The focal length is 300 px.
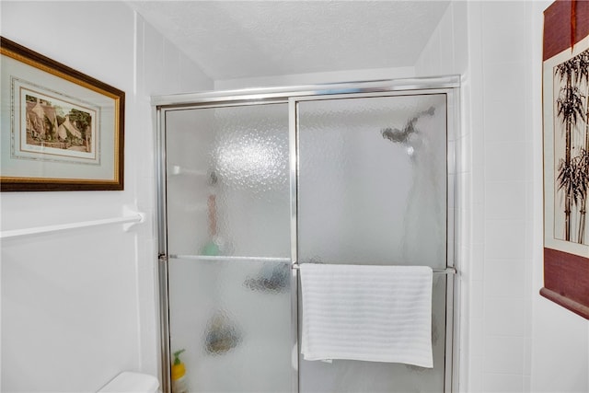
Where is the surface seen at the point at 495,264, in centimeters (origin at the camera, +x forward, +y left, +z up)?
(112, -75, -25)

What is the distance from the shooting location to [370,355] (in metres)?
1.24

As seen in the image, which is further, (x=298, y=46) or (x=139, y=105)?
(x=298, y=46)

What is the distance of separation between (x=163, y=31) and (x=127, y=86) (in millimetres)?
422

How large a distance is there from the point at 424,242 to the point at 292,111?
0.78 m

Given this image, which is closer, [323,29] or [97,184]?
[97,184]

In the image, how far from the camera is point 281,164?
1334 millimetres

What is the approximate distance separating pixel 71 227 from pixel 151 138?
1.99 feet

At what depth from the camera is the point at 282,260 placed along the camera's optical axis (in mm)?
1334

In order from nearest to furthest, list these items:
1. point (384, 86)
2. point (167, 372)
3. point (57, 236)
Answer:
point (57, 236), point (384, 86), point (167, 372)

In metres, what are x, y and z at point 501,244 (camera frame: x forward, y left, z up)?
(1.12, -0.76, -0.18)

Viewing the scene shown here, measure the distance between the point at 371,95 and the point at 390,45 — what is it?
0.65m

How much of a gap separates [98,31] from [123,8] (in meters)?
0.21

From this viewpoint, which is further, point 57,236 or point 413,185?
point 413,185

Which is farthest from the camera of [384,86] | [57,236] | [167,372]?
[167,372]

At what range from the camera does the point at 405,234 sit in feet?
4.07

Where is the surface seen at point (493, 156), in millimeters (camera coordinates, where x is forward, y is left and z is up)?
(1106, -729, 145)

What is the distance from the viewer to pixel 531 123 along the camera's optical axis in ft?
3.56

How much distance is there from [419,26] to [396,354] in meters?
1.51

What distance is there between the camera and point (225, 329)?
143 cm

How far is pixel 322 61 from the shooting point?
190 centimetres

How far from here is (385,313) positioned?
1.22 meters

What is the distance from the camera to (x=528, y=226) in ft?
3.60
